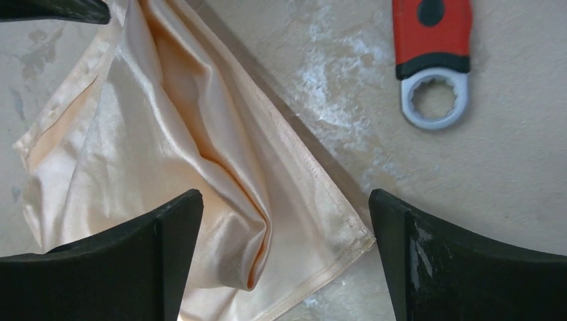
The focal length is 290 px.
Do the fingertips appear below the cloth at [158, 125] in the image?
Yes.
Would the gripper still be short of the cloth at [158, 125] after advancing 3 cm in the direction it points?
Yes.
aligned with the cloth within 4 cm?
No.
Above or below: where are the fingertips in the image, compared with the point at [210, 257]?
Above.
